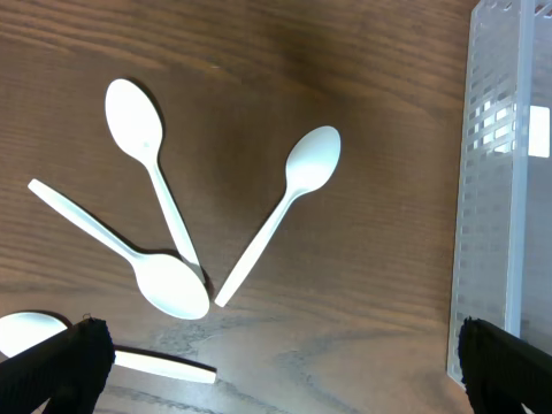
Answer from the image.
If a tool sweeps the white plastic spoon at (313, 160) leftward in the camera image, does the white plastic spoon at (313, 160) get closer to the white handle at (60, 202)? Yes
If the white plastic spoon at (313, 160) is handed over to where the white handle at (60, 202) sits, which way does it travel in the image, left or right? Left
